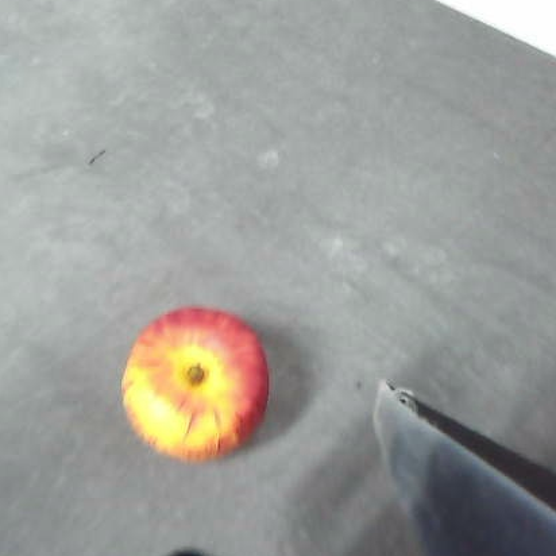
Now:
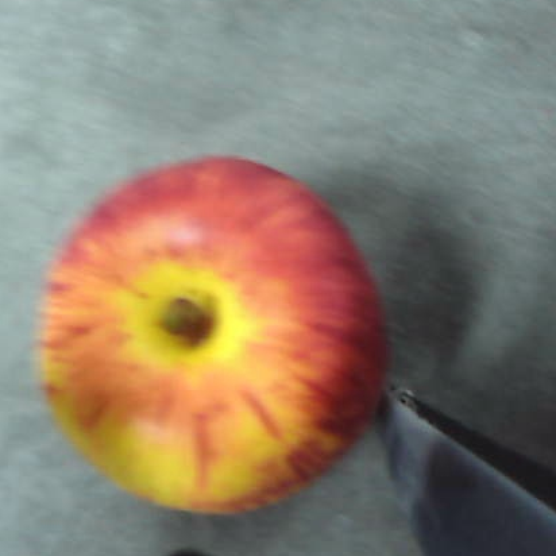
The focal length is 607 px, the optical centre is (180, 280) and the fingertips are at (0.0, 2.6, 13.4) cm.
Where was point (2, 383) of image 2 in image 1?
[57, 368]
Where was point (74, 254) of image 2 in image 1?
[158, 331]
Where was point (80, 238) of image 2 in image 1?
[162, 325]
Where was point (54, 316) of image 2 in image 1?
[143, 355]
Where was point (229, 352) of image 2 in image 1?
[210, 392]
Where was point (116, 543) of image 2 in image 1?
[102, 467]
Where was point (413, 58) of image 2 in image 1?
[319, 284]
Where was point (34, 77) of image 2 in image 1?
[123, 203]
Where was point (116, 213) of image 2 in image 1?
[181, 319]
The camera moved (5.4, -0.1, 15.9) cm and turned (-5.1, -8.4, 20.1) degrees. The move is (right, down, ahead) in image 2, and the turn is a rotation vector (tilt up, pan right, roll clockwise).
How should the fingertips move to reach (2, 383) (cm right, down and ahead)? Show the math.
Match in image 1: (57, 368)
Lens distortion: small
Corrected for the turn = (57, 368) rotated by (5.1, 8.4, -20.1) degrees = (174, 334)
Shift in x = 174 - 2 = 172 px
Pixels from centre = 174 - 180 = -6 px
Depth = (focal length · move right - pixels from centre · move ahead) / shift = (607 · 5.4 - (-6) · 15.9) / 172 = (3277.8 - (-95.4)) / 172 = 3373.2 / 172 = 19.6 cm
Right of the camera = (x - centre x) · depth / focal length = (2 - 180) · 19.6 / 607 = -5.7 cm
Down from the camera = (y - centre y) · depth / focal length = (383 - 280) · 19.6 / 607 = 3.3 cm
From the fingertips = (right, down, depth) - fingertips = (-5.7, 3.3, 19.6) - (0.0, 2.6, 13.4) = (-5.7, 0.7, 6.2) cm
Between the fingers? no
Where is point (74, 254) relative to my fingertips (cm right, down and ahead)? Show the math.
Match in image 1: (158, 331)
Lens distortion: small
Corrected for the turn = (158, 331) rotated by (5.1, 8.4, -20.1) degrees = (255, 267)
Shift in x = 255 - 74 = 181 px
Pixels from centre = 255 - 180 = 75 px
Depth = (focal length · move right - pixels from centre · move ahead) / shift = (607 · 5.4 - 75 · 15.9) / 181 = (3277.8 - 1192.5) / 181 = 2085.3 / 181 = 11.5 cm
Right of the camera = (x - centre x) · depth / focal length = (74 - 180) · 11.5 / 607 = -2.0 cm
Down from the camera = (y - centre y) · depth / focal length = (254 - 280) · 11.5 / 607 = -0.5 cm
From the fingertips = (right, down, depth) - fingertips = (-2.0, -0.5, 11.5) - (0.0, 2.6, 13.4) = (-2.0, -3.1, -1.9) cm
Between the fingers? no
